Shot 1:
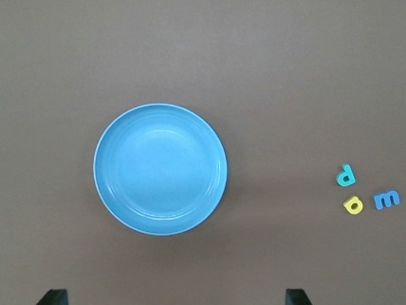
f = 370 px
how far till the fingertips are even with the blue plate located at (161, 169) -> 39.9 cm
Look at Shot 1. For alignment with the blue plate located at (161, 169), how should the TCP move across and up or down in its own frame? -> left 5.0 cm; up 1.0 cm
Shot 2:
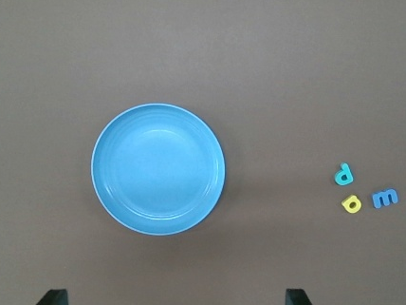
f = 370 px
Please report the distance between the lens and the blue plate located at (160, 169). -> 56.1 cm
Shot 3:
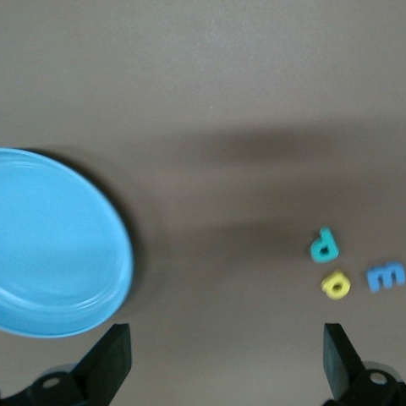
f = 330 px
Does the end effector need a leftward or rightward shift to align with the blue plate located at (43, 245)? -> left
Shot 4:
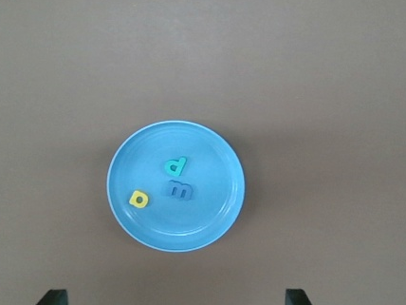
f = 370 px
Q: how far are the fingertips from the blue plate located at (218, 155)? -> 37.8 cm
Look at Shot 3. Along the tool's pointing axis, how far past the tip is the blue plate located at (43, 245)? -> 15.9 cm
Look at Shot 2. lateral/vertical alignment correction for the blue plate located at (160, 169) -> left 5.3 cm; up 1.0 cm
